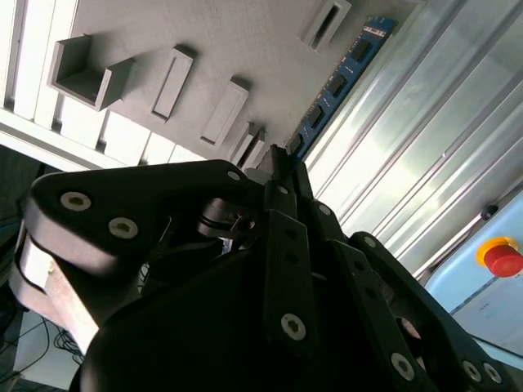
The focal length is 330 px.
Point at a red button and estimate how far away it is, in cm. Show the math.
Pixel: (503, 260)
Edges: (503, 245), (503, 277)
Size in pixels = 277 - 245 = 32 px
True size ≈ 2.9 cm
Distance from the camera = focal length · true size / size in pixels = 330 · 2.9 / 32 = 29.9 cm
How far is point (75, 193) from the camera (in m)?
0.077
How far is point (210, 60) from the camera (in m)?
0.244
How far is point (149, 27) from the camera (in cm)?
23.4
